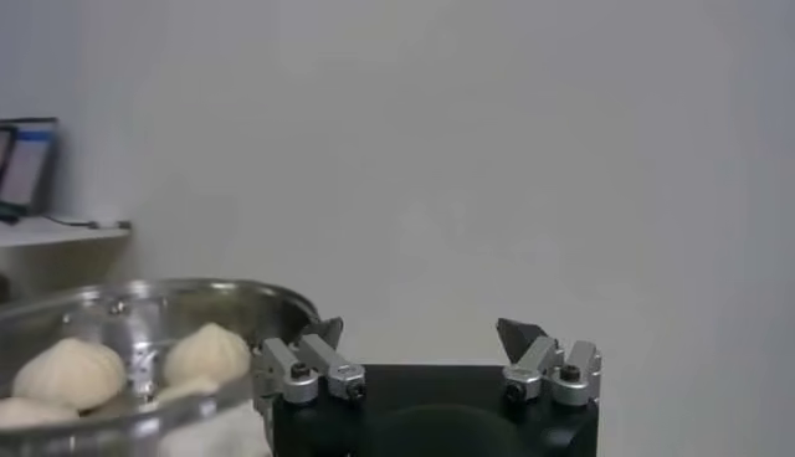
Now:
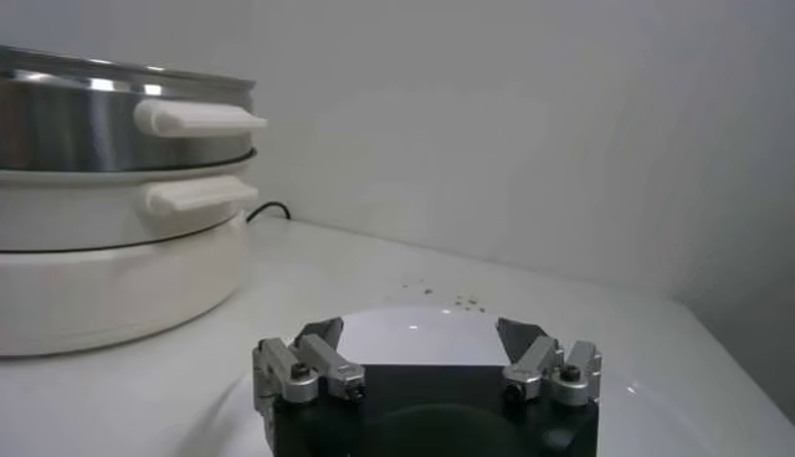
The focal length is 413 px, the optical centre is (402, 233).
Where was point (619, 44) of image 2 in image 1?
out of view
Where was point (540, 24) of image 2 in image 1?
[676, 206]
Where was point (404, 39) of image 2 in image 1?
[498, 220]
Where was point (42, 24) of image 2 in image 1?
[168, 205]
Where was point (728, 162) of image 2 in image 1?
out of view
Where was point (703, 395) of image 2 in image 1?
out of view
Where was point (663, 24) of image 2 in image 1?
out of view
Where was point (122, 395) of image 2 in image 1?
out of view
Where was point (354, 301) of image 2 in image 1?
out of view
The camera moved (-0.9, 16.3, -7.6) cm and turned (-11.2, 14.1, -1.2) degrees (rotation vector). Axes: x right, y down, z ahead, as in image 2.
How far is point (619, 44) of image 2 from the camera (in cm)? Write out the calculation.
Same point in image 1: out of view, so can't triangulate
Depth by eye: about 50.9 cm
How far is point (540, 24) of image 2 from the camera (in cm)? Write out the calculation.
Same point in image 1: (676, 206)
Lens distortion: small
Without the rotation = (676, 206) rotated by (11.2, -14.1, 1.2) degrees = (554, 135)
Disparity in y = 135 - 24 = 111 px
Pixels from centre = 135 - 233 = -98 px
Depth = (focal length * move down - pixels from centre * move ahead) / disparity = (413 * 16.3 - (-98) * (-7.6)) / 111 = (6731.9 - 744.8) / 111 = 5987.1 / 111 = 53.9 cm
